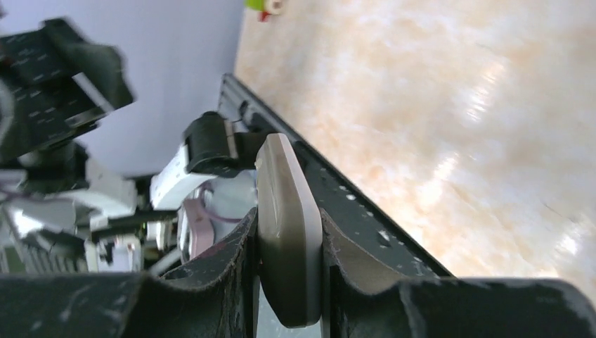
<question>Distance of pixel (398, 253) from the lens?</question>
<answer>31.0 centimetres</answer>
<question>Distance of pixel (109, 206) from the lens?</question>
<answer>52.3 centimetres</answer>
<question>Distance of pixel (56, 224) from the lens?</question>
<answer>63.8 centimetres</answer>
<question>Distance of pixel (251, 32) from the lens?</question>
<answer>59.5 centimetres</answer>
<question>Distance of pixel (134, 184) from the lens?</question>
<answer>59.9 centimetres</answer>
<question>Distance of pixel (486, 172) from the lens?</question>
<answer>23.8 centimetres</answer>
